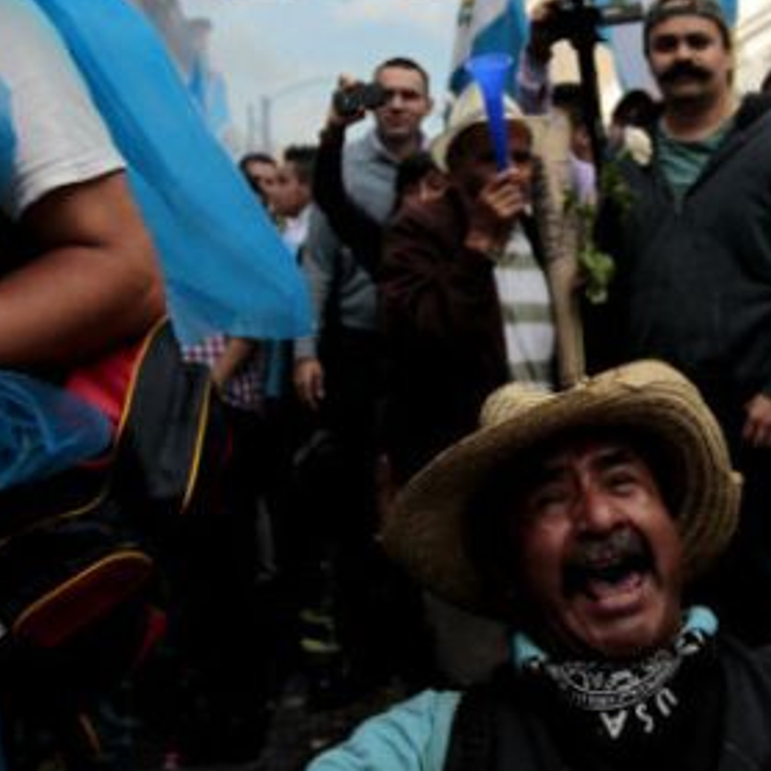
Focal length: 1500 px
What is the Euclidean distance between the teal blue shirt at (415, 758) and the straw hat at (545, 424)?
~1 foot
What's the camera depth reading for the teal blue shirt at (415, 758)?
~5 feet
How far off is the straw hat at (545, 424) from whoever took this picture?
~5 feet
